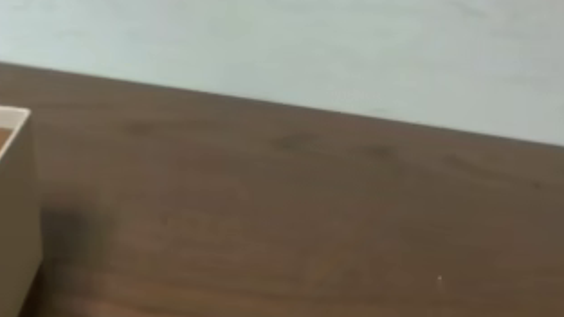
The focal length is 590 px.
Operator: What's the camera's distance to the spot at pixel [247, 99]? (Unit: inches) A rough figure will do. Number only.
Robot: 24
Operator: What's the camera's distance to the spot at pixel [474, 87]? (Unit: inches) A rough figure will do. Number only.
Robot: 23
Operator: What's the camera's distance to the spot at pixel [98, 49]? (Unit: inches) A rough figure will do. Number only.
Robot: 23
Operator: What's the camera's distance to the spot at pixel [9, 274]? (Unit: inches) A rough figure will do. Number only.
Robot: 11
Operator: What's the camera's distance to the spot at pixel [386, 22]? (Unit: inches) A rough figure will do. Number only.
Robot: 22
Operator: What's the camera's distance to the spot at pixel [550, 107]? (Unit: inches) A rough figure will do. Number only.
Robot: 24
